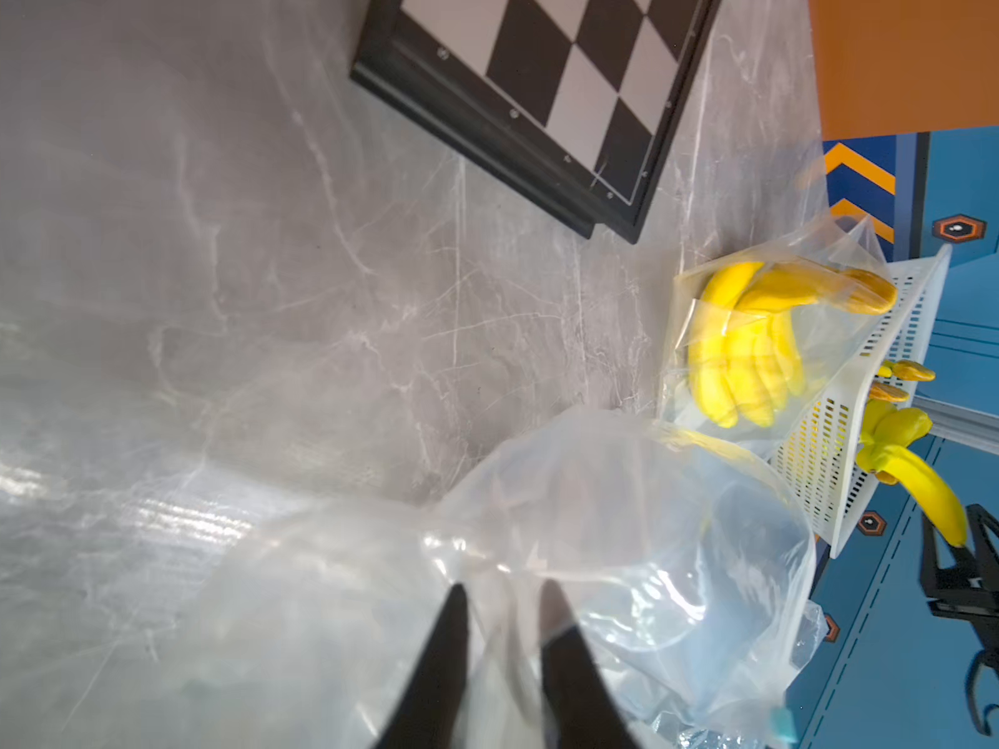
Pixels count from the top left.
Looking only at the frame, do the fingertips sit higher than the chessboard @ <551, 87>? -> No
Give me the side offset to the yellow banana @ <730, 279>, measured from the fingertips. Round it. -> 19cm right
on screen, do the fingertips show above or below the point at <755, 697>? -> Above
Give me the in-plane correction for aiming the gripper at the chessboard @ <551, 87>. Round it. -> 2cm right, then 11cm up
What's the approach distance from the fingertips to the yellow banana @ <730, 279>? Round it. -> Around 28cm
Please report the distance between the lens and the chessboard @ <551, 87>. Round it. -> Around 18cm
